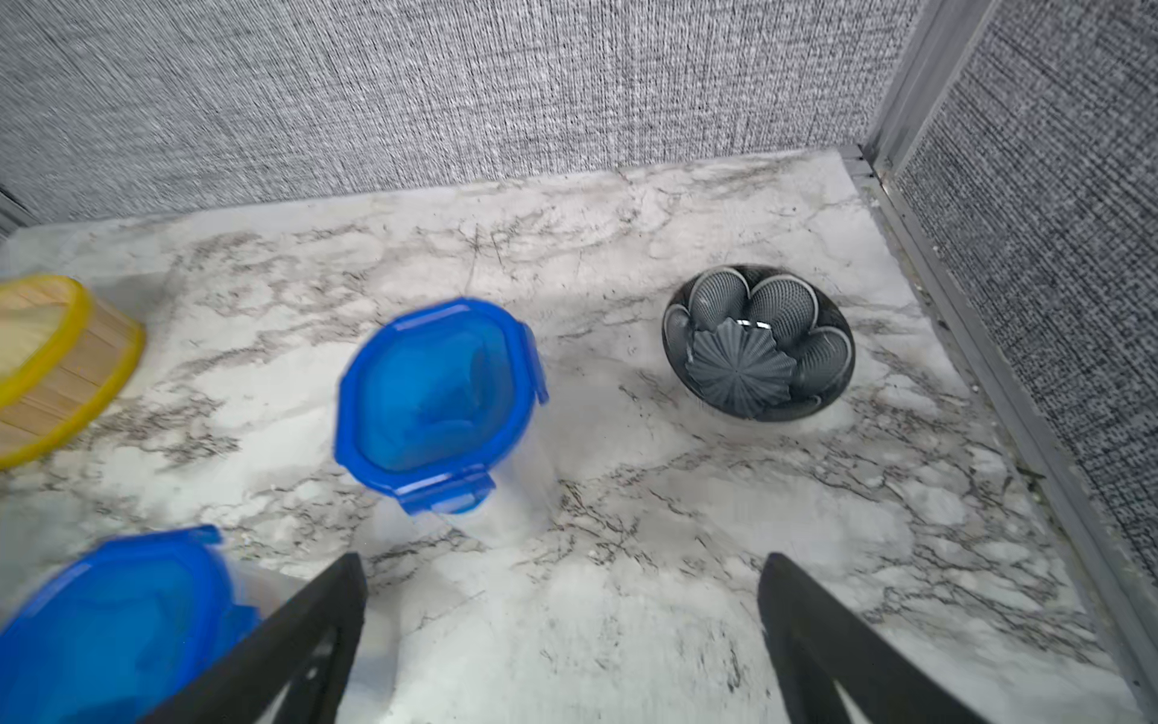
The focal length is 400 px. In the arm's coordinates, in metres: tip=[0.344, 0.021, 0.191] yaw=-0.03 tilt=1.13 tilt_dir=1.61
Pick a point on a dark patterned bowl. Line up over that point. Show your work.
Dark patterned bowl: pixel (757, 341)
Spot straight below the gripper: (606, 644)
Offset right in the picture ~ 0.123 m
Offset up in the picture ~ 0.173 m
Picture right, in the arm's axes = (cos(yaw), sin(yaw)) = (cos(-0.03), sin(-0.03)) = (1.000, -0.030)
Picture up, in the arm's axes = (-sin(yaw), cos(yaw)) = (0.030, 1.000)
Move = offset right * picture right + offset up * picture up = 0.123 * (1.000, -0.030) + 0.173 * (0.030, 1.000) = (0.128, 0.169) m
New position = tip + move = (0.344, 0.021) + (0.128, 0.169) = (0.472, 0.190) m
Distance to move = sqrt(0.128**2 + 0.169**2) = 0.212 m
Lined up before moving (within 0.02 m)? 0.212 >= 0.02, so no
